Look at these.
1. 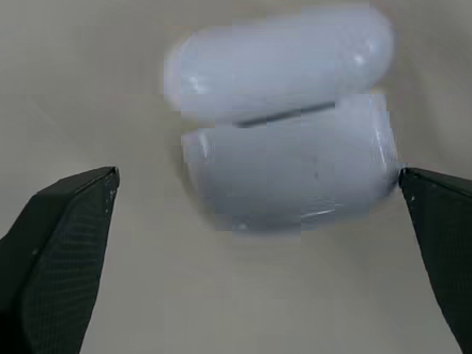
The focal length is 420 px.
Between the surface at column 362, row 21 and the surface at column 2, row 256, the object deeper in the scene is the surface at column 362, row 21.
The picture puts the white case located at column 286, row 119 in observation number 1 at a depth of 94 millimeters.
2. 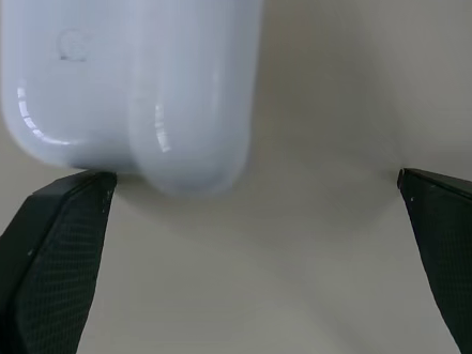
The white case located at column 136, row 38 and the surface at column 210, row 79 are 16 millimeters apart.
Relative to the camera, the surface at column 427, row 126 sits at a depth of 100 millimeters.
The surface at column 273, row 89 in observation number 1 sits 95 millimeters from the camera.
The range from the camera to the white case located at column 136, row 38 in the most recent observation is 74 millimeters.
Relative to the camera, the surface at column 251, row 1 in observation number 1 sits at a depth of 113 millimeters.
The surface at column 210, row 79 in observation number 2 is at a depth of 71 millimeters.
